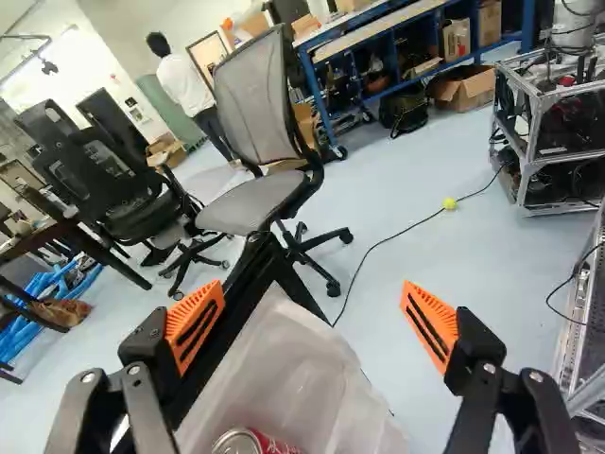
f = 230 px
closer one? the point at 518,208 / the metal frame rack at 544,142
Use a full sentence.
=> Between the point at 518,208 and the metal frame rack at 544,142, the one that comes first in depth is the metal frame rack at 544,142.
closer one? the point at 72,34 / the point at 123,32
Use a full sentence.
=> Between the point at 72,34 and the point at 123,32, the one that comes first in depth is the point at 72,34.
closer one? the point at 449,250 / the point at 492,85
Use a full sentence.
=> Between the point at 449,250 and the point at 492,85, the one that comes first in depth is the point at 449,250.
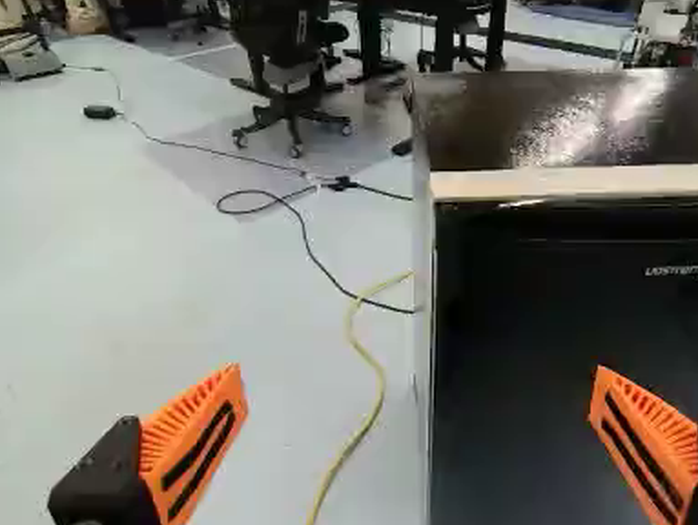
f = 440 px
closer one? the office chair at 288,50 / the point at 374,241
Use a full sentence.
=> Between the office chair at 288,50 and the point at 374,241, the one that comes first in depth is the point at 374,241.
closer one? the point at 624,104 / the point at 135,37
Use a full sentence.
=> Between the point at 624,104 and the point at 135,37, the one that comes first in depth is the point at 624,104.
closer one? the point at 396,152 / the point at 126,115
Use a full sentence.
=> Between the point at 396,152 and the point at 126,115, the one that comes first in depth is the point at 396,152.
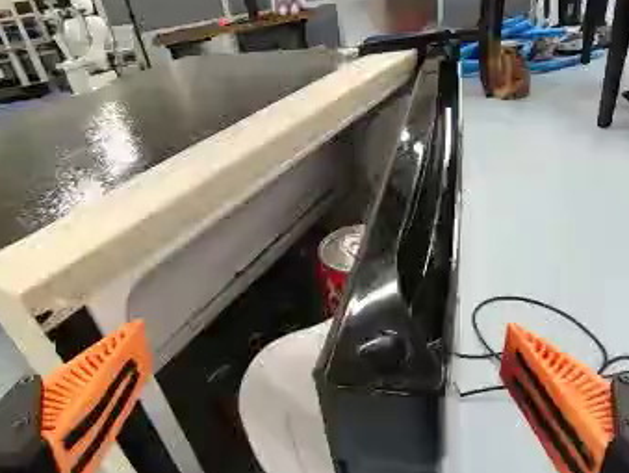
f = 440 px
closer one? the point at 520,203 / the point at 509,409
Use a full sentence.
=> Between the point at 520,203 and the point at 509,409, the one that comes first in depth is the point at 509,409.
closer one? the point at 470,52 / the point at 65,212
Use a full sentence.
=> Between the point at 470,52 and the point at 65,212, the one that comes first in depth is the point at 65,212.
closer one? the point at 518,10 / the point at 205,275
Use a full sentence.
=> Between the point at 518,10 and the point at 205,275, the one that comes first in depth is the point at 205,275.
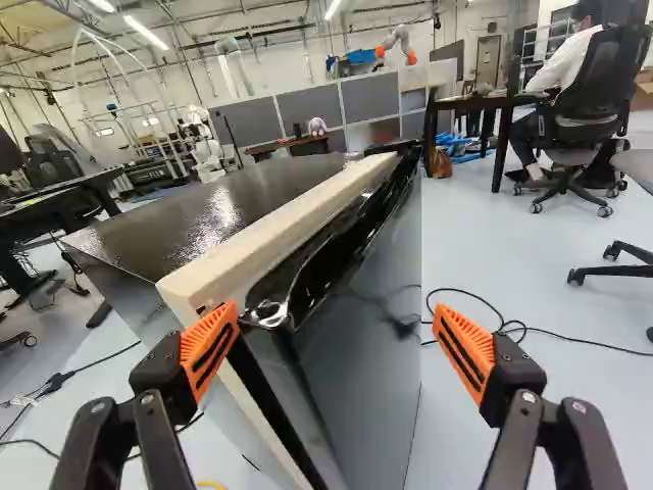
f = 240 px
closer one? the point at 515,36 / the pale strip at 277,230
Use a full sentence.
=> Between the point at 515,36 and the pale strip at 277,230, the one that comes first in depth is the pale strip at 277,230.
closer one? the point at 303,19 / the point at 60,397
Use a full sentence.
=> Between the point at 303,19 and the point at 60,397, the one that comes first in depth is the point at 60,397.
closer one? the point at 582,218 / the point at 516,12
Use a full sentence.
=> Between the point at 582,218 and the point at 516,12, the one that comes first in depth is the point at 582,218.
